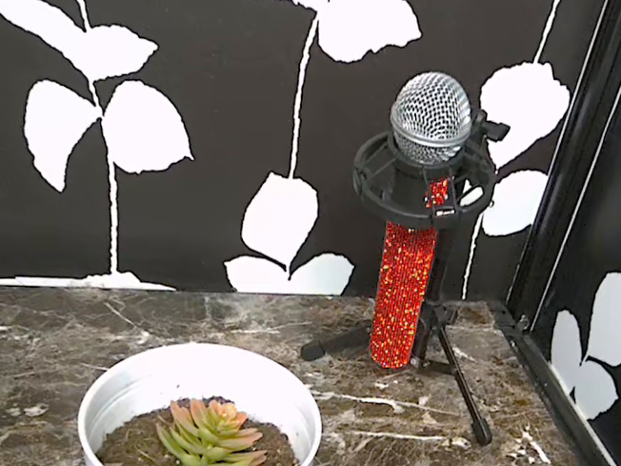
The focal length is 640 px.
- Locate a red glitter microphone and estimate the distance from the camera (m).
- (409, 269), 0.49 meters
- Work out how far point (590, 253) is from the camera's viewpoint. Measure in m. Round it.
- approx. 0.68 meters
